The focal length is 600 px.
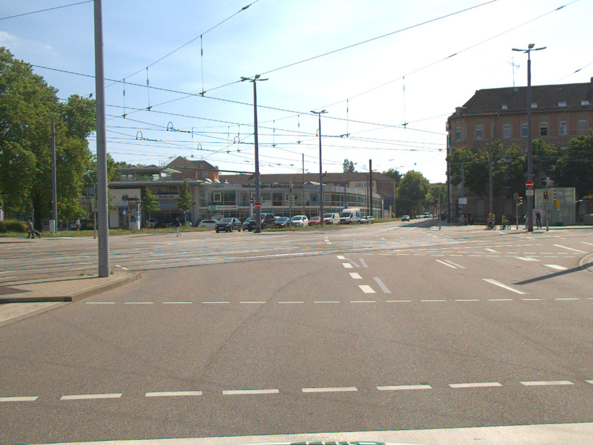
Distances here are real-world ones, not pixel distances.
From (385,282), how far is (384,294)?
2192 millimetres

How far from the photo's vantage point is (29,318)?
9.19m

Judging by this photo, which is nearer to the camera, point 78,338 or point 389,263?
point 78,338

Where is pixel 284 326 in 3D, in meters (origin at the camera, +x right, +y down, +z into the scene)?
(-0.17, 1.43, 8.61)

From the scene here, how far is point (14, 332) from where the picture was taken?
8075 mm

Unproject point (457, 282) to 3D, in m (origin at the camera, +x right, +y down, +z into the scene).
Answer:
(3.98, 1.40, 14.78)

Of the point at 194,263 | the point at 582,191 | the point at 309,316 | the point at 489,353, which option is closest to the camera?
the point at 489,353

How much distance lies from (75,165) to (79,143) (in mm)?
2788

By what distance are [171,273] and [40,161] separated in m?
58.3

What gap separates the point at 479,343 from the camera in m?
7.38

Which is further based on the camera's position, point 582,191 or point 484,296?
point 582,191

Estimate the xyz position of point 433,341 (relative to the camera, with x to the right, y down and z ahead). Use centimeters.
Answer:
(175, 144, 759)

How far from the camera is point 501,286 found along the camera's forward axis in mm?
13732

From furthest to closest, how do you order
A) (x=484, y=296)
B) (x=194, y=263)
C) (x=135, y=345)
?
(x=194, y=263) → (x=484, y=296) → (x=135, y=345)

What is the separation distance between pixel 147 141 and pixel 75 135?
51.3m

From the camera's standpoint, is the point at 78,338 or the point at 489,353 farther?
the point at 78,338

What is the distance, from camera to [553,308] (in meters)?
10.4

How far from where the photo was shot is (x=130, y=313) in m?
9.75

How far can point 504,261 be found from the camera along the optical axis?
2045 centimetres

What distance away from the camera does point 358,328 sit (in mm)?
8423

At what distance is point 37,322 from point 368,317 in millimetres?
4968

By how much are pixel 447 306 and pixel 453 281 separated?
4.16m

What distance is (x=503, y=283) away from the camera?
14.6 meters
